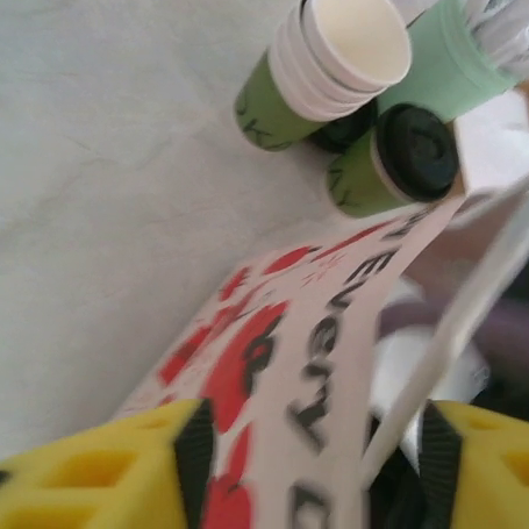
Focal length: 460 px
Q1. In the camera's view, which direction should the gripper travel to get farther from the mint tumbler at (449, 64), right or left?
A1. Left.

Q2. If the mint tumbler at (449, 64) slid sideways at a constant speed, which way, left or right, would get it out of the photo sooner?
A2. Right.

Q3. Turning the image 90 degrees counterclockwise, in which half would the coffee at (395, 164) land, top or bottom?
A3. Top.

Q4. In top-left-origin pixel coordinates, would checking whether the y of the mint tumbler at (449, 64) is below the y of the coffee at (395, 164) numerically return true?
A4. Yes.

